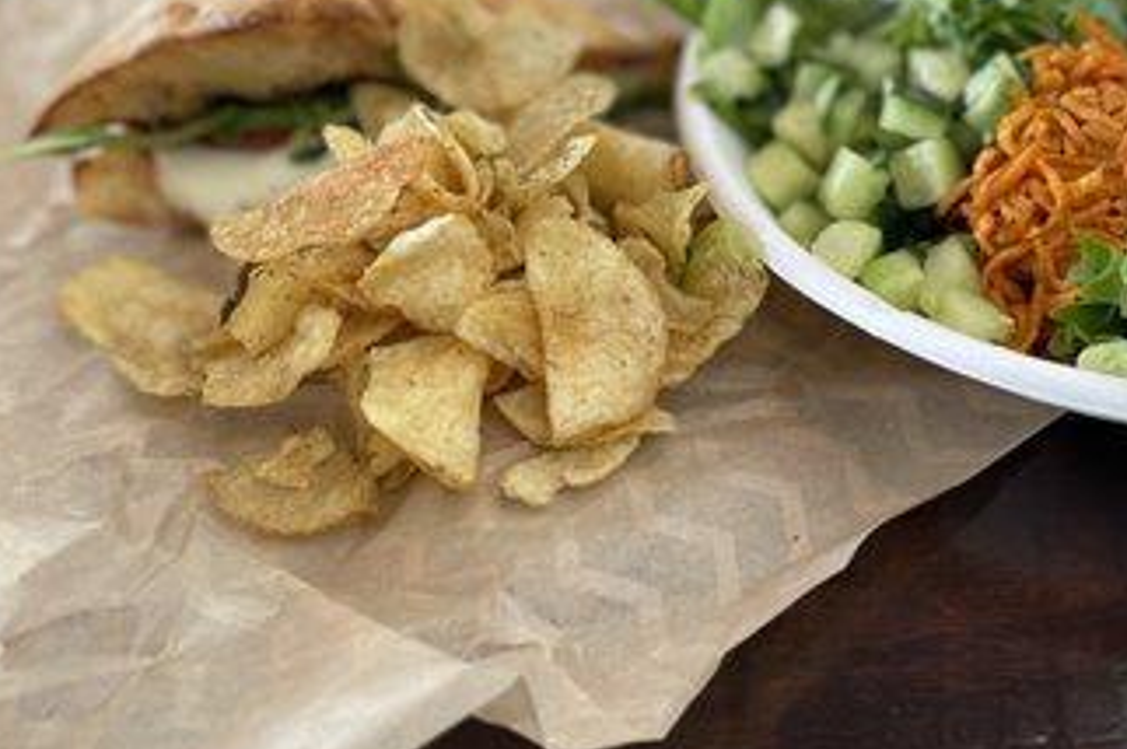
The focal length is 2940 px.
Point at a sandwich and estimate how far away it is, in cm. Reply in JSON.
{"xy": [302, 61], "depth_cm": 66.0}
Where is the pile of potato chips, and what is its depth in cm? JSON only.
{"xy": [442, 309], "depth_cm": 57.9}
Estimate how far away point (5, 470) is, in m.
0.578
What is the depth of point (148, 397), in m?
0.602
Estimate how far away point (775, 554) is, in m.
0.561
